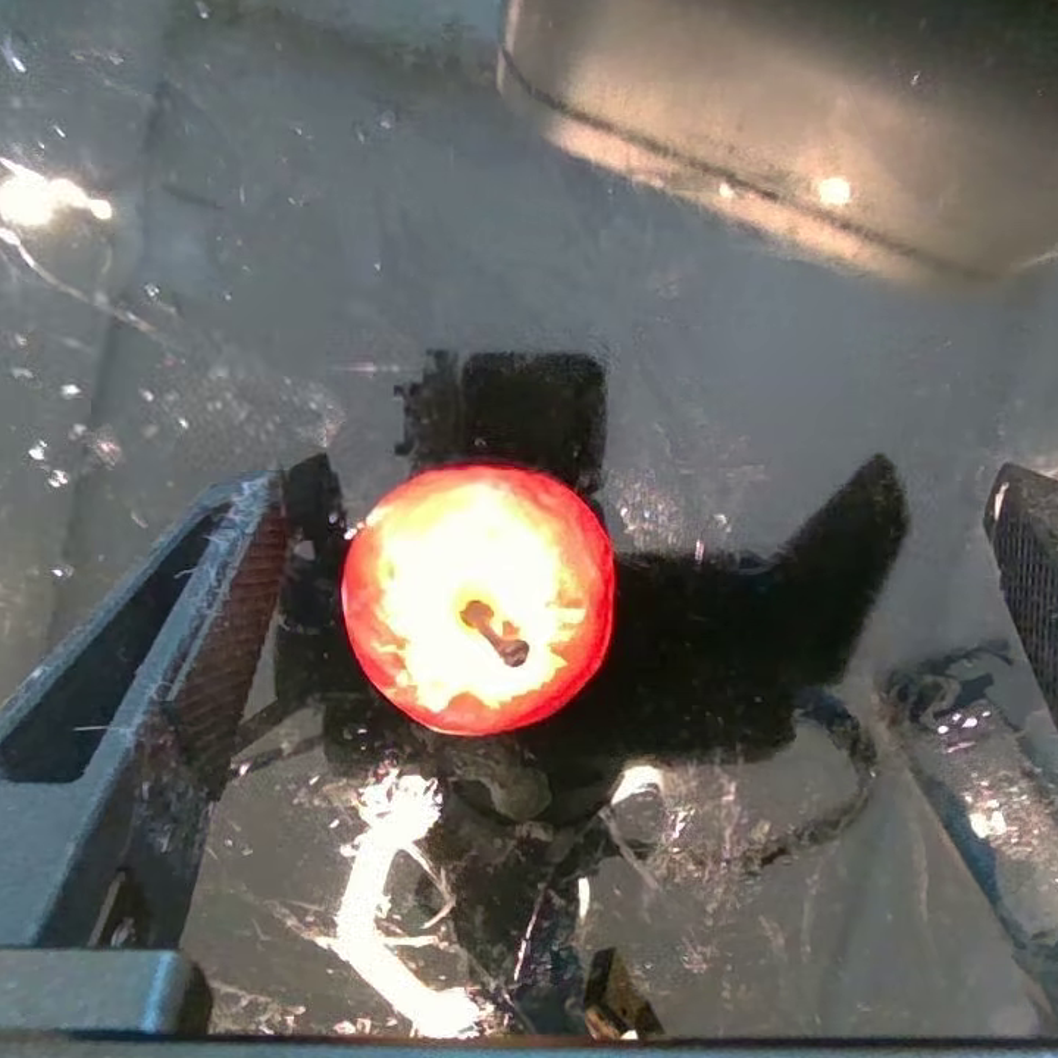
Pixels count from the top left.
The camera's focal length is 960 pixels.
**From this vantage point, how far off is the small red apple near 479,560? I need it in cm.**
Estimated at 11.1 centimeters.

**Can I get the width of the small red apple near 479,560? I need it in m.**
I'd say 0.032 meters.

